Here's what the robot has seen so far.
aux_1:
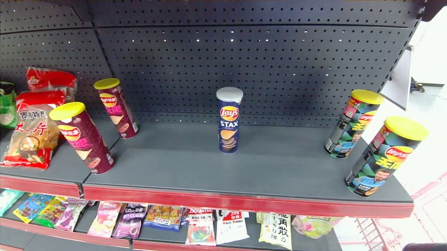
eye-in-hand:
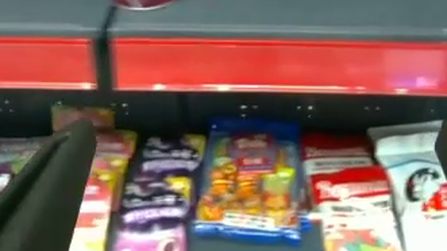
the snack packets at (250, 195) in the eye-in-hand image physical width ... 0.165 metres.
